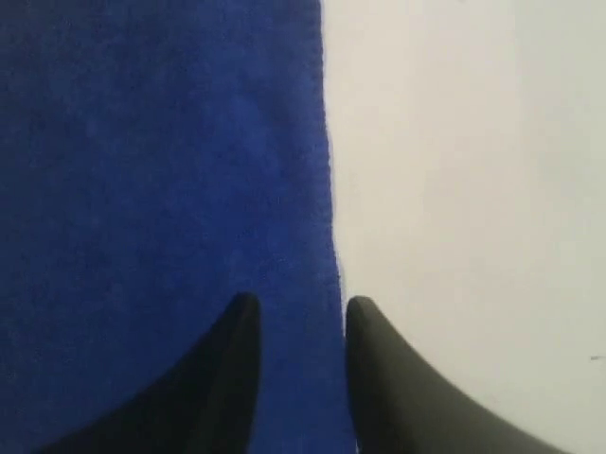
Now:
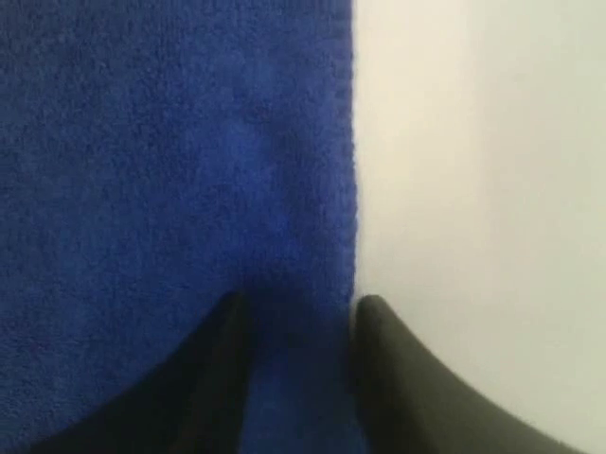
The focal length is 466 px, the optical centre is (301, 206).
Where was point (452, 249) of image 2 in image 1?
[381, 198]
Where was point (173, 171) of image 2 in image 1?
[190, 145]
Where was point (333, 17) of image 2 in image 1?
[298, 41]
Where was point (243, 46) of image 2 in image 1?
[237, 60]
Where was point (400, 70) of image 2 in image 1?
[343, 76]
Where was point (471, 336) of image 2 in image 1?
[396, 258]
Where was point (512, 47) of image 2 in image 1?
[418, 61]
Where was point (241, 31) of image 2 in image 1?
[236, 50]
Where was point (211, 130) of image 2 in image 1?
[216, 117]
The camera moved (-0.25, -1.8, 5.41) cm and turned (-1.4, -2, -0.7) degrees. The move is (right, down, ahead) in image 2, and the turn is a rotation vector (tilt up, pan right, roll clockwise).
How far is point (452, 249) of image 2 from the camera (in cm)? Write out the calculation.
Same point in image 1: (381, 198)
Lens distortion: small
Corrected for the turn = (381, 198) rotated by (1.4, 2, 0.7) degrees = (398, 188)
Shift in y = 188 − 249 = -61 px
Pixels from centre = 188 − 206 = -18 px
Depth = (focal length × move down − pixels from centre × move ahead) ÷ shift = (466 × (-1.8) − (-18) × 5.41) ÷ (-61) = (-838.8 − (-97.38)) ÷ (-61) = -741.42 ÷ (-61) = 12.2 cm
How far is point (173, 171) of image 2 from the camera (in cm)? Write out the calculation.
Same point in image 1: (190, 145)
Lens distortion: small
Corrected for the turn = (190, 145) rotated by (1.4, 2, 0.7) degrees = (208, 133)
Shift in y = 133 − 171 = -38 px
Pixels from centre = 133 − 206 = -73 px
Depth = (focal length × move down − pixels from centre × move ahead) ÷ shift = (466 × (-1.8) − (-73) × 5.41) ÷ (-38) = (-838.8 − (-394.93)) ÷ (-38) = -443.87 ÷ (-38) = 11.7 cm
